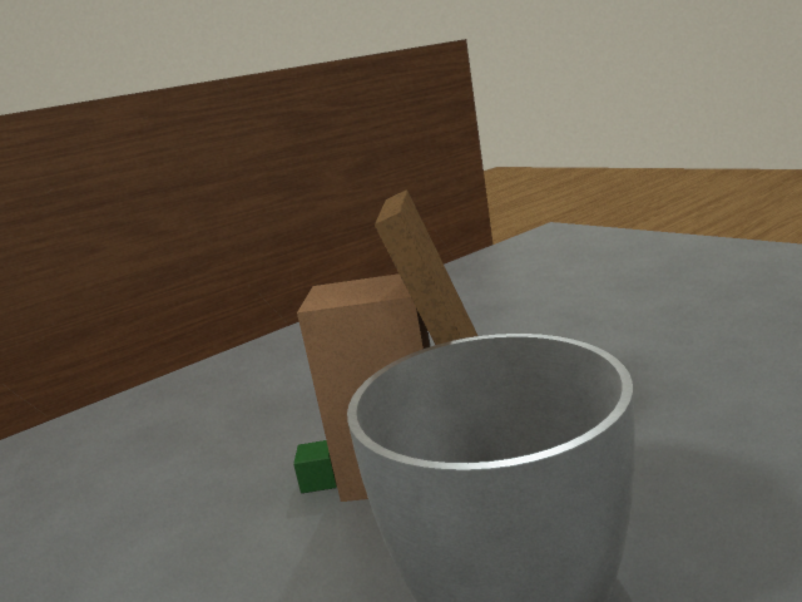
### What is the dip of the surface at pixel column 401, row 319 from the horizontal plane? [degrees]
90

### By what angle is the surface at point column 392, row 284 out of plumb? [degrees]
90

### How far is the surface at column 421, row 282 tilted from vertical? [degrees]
0

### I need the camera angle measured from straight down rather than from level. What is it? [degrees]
71

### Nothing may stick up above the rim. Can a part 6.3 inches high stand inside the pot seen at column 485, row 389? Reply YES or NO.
NO

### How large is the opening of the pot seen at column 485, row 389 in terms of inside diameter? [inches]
4.9

